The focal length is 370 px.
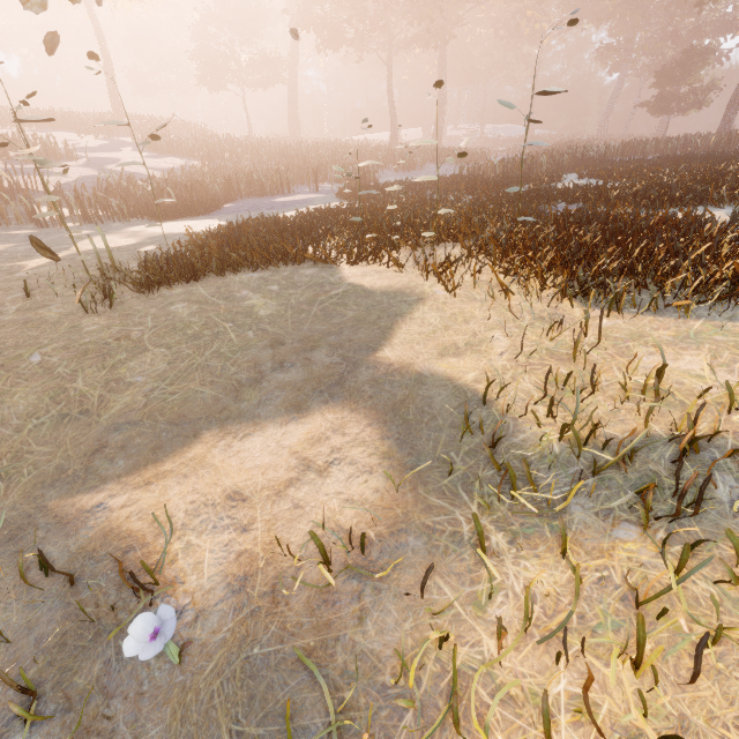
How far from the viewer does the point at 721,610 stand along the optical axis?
1773mm

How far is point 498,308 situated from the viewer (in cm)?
453

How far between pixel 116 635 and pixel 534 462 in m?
2.78

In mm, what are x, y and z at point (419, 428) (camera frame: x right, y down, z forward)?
(421, 498, 3096)

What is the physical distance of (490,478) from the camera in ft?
8.54

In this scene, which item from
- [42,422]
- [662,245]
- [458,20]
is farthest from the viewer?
[458,20]

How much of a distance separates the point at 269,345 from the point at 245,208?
12.3 meters

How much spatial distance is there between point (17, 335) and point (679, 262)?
8.03 m

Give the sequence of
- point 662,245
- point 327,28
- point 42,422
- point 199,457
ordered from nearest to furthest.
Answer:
1. point 199,457
2. point 42,422
3. point 662,245
4. point 327,28

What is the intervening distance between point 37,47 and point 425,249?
345 feet

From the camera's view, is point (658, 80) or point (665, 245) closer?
point (665, 245)

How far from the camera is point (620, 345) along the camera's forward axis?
11.7 feet

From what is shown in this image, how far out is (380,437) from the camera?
122 inches

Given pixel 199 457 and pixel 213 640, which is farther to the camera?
pixel 199 457

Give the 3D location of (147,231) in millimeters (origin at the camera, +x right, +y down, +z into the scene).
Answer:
(-6565, -4076, 10914)

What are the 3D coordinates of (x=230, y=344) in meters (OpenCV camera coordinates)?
(-1.66, -0.30, 4.40)

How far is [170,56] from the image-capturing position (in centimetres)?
5000

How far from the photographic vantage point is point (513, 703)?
163 cm

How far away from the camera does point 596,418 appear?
2.87m

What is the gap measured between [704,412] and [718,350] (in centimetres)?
98

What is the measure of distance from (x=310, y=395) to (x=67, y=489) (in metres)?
2.03

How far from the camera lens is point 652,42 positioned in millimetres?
43969

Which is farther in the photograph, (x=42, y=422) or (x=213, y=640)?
(x=42, y=422)
